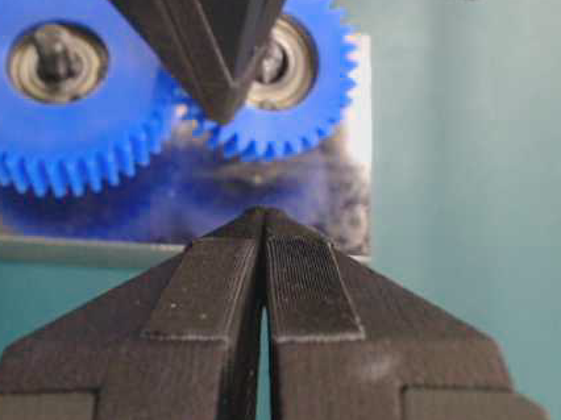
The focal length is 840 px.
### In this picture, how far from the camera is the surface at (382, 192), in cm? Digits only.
29.9

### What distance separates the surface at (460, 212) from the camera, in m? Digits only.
0.298

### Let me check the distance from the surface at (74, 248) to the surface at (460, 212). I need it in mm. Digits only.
134

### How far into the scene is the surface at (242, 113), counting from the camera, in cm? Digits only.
23.5

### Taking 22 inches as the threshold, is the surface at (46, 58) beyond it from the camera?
Nope

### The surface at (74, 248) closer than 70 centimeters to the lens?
Yep

